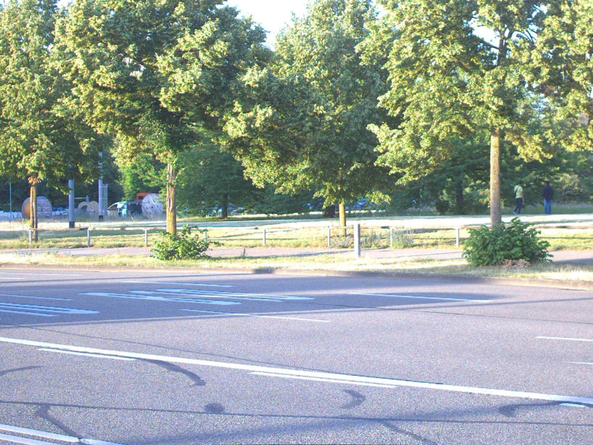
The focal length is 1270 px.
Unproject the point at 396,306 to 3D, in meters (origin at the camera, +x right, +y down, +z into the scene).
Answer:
(1.53, 1.28, 19.32)

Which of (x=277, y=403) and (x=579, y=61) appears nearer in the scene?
(x=277, y=403)

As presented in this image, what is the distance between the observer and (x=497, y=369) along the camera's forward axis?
466 inches

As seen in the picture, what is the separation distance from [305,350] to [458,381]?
2580 millimetres

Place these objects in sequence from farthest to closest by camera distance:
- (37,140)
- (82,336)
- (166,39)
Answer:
(37,140)
(166,39)
(82,336)

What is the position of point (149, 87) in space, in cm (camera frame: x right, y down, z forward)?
(-391, -356, 3378)

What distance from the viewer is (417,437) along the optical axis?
8273mm

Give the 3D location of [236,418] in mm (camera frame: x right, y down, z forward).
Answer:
(-418, 1367, 8904)

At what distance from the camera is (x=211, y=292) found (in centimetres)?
2256

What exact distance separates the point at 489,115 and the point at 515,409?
1787 centimetres

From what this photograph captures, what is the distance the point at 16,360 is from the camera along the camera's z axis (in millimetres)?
12334

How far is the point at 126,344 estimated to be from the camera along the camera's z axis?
13.8m

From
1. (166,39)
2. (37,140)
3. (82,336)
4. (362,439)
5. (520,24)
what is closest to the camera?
(362,439)

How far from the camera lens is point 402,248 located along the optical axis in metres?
37.8

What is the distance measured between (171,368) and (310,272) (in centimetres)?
1744

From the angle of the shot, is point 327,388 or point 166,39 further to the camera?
point 166,39

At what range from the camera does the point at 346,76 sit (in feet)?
133

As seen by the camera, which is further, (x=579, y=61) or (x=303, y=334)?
(x=579, y=61)

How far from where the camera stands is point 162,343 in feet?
45.6

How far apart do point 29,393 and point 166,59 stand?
24.2m

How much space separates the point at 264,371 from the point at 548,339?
4.20 meters

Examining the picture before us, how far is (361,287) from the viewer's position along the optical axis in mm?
23747

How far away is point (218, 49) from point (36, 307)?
15.5m
